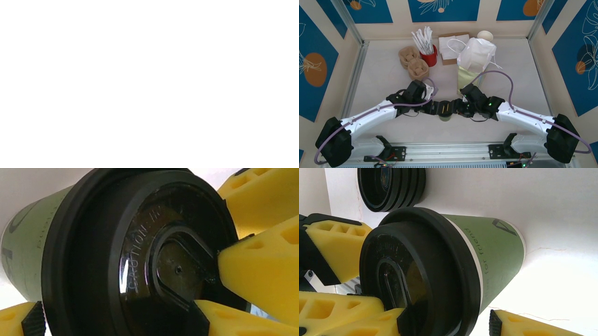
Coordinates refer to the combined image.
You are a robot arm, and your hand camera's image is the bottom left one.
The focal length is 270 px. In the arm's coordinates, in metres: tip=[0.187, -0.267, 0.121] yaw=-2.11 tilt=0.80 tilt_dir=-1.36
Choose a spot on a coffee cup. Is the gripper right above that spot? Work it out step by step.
Coffee cup: at (26, 249)
Spot straight below the gripper: (114, 315)
Offset right in the image ≈ -0.017 m
Offset up in the image ≈ 0.021 m
Image right, in the arm's axes = (cos(yaw), sin(yaw)) = (cos(-2.11), sin(-2.11)) = (-0.513, -0.858)
Image up, in the arm's axes = (-sin(yaw), cos(yaw)) = (0.858, -0.513)
Move = offset right · image right + offset up · image up = -0.017 · (-0.513, -0.858) + 0.021 · (0.858, -0.513) = (0.027, 0.004) m
Target = tip + move = (0.187, -0.267) + (0.027, 0.004) = (0.214, -0.263) m
Length of the move = √(0.027² + 0.004²) = 0.027 m
Lined up (within 0.02 m)? 0.027 ≥ 0.02, so no
